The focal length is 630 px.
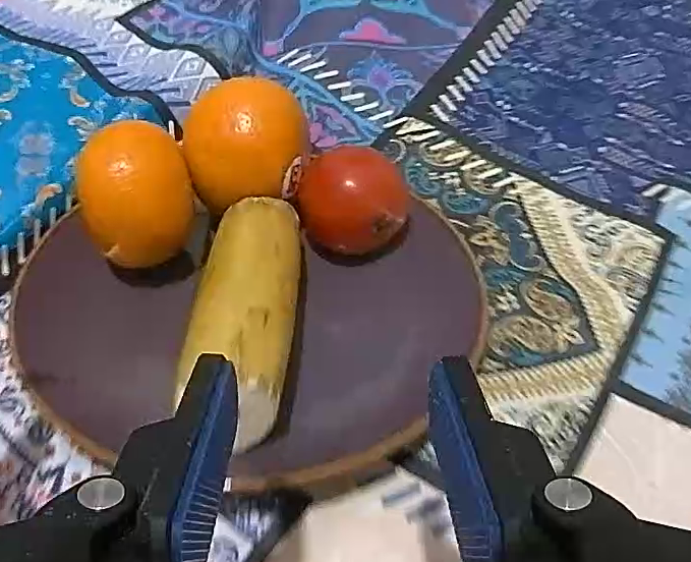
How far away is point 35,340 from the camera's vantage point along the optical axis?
0.23 metres

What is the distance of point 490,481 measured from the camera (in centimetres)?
8.0

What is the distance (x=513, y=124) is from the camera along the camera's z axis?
13.63 inches

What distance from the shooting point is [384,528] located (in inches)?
8.09

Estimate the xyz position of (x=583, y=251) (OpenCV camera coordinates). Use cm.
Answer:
(11.8, -1.3, 29.7)

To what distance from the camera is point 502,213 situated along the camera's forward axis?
31.4cm

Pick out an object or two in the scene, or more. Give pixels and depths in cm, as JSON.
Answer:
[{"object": "dark round plate", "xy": [378, 324], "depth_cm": 25.5}, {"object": "long yellow fruit", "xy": [245, 303], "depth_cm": 21.3}, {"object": "red fruit", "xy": [352, 184], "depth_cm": 26.5}]

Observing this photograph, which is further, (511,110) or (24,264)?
(511,110)

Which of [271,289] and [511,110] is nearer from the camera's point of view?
[271,289]

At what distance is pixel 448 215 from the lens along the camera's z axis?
1.028 ft

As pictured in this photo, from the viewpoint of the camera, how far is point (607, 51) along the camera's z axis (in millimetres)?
366

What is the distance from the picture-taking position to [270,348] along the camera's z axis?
0.20m

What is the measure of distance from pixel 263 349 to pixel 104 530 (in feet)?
0.43

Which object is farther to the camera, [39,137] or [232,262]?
[39,137]

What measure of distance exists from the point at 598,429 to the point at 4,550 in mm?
218

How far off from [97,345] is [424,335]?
13.1 cm

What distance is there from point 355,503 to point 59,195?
19.5 cm

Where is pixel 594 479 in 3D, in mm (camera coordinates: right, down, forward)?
(94, 76, 216)
